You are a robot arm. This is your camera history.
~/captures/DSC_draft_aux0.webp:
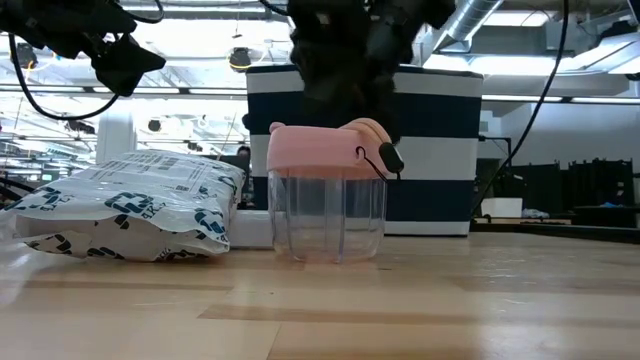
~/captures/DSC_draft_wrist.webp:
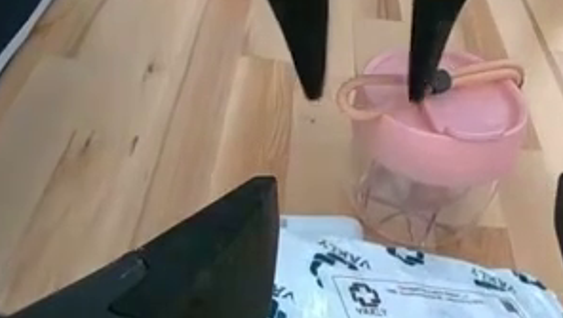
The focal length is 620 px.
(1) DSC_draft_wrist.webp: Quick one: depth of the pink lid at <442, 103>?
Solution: 30.8 cm
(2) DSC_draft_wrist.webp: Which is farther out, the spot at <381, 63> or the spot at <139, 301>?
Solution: The spot at <381, 63>
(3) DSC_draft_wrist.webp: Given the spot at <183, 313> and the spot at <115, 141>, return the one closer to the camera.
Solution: The spot at <183, 313>
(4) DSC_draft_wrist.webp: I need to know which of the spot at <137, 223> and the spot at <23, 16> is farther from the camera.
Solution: The spot at <23, 16>
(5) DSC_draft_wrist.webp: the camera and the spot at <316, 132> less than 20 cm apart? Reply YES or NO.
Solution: NO
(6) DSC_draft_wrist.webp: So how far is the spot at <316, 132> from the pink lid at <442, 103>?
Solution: 13.1 cm
